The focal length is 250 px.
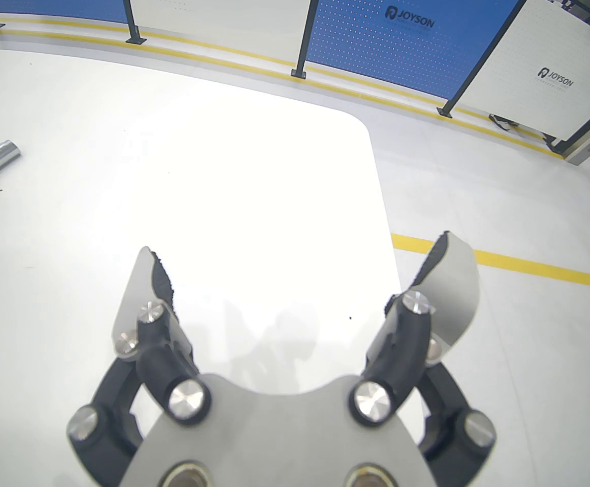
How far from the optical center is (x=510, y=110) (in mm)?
2217

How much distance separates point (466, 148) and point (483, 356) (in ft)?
5.686

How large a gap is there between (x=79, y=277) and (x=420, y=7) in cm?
257.5

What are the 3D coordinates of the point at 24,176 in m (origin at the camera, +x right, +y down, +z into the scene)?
(-0.288, -0.071, 0.226)

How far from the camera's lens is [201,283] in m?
0.214

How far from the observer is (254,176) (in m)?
0.296

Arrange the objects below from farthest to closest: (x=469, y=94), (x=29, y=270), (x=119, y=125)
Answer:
(x=469, y=94) → (x=119, y=125) → (x=29, y=270)

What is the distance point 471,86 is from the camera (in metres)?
2.093

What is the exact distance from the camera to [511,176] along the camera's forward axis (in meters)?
1.998

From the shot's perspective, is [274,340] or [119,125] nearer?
[274,340]

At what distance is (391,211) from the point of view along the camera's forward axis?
1.530 meters

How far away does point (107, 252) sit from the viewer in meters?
0.209

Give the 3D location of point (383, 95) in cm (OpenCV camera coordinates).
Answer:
(83.9, -139.8, 227.0)

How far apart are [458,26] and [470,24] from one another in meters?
0.088

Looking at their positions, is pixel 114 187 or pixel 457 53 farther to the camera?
pixel 457 53

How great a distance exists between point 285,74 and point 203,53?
29.04 inches

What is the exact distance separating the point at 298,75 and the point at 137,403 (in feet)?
8.518

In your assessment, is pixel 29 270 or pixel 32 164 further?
pixel 32 164

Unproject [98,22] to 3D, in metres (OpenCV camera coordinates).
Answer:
(-1.823, -2.052, 1.934)

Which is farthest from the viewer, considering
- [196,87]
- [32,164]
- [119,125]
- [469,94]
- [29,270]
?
[469,94]

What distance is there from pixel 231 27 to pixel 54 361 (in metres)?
2.632

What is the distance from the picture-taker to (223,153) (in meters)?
0.304

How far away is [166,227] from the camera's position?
0.235 meters
